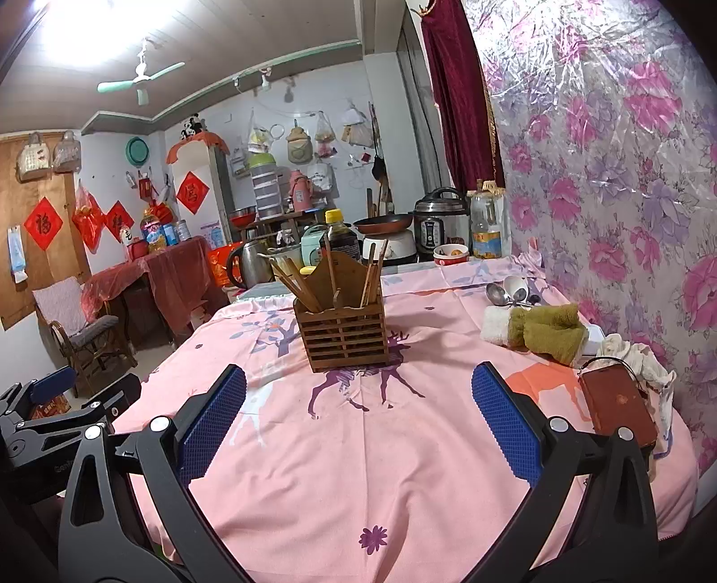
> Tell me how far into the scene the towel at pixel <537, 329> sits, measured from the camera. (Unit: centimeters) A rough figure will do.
The camera sees the towel at pixel <537, 329> at a depth of 36 cm.
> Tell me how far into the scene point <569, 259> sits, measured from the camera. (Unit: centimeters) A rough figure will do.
The camera sees point <569, 259> at a depth of 51 cm.
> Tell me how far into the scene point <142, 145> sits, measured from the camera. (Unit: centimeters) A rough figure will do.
The camera sees point <142, 145> at a depth of 215 cm.
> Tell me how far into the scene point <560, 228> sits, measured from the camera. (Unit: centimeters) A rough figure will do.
The camera sees point <560, 228> at a depth of 52 cm.
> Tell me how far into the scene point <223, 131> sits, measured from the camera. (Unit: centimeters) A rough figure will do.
The camera sees point <223, 131> at a depth of 235 cm.
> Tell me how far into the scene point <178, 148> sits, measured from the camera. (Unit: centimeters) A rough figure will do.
The camera sees point <178, 148> at a depth of 212 cm.
